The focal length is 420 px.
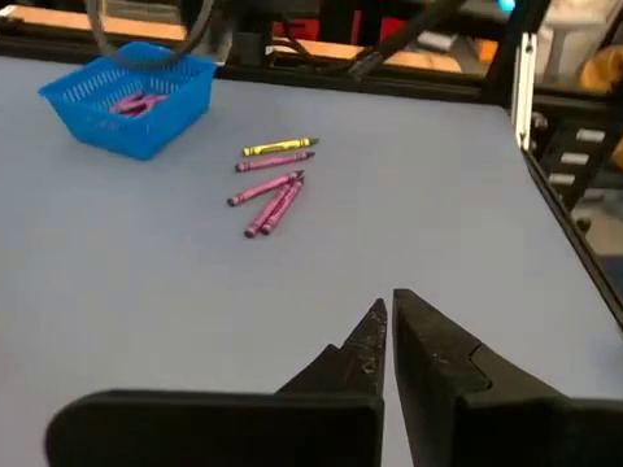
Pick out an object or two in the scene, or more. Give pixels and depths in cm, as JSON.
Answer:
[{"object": "blue basket", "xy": [127, 99], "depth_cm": 51.1}]

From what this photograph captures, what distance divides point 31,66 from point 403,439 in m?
0.61

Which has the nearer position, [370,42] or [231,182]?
[231,182]

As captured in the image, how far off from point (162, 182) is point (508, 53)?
48.5 centimetres

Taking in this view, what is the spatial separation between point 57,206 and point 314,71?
37.2 centimetres

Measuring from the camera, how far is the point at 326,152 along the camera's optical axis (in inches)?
19.28

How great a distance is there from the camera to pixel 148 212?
1.304 feet

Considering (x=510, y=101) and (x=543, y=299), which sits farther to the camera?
(x=510, y=101)

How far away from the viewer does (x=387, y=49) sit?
571 mm

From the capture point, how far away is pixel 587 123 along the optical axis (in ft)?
2.05

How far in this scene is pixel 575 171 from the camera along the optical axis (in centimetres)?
68.4

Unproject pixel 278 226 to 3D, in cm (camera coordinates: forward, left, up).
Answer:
(39.8, 3.0, 0.7)

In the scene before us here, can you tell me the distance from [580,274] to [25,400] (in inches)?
18.19

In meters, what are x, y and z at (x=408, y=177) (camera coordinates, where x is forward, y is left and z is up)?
(0.472, -0.110, 0.064)

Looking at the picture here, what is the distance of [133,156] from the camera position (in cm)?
44.5

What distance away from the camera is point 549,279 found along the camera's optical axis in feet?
1.26

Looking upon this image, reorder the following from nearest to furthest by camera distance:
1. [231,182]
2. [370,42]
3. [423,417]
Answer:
[423,417], [231,182], [370,42]

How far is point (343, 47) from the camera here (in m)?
0.71
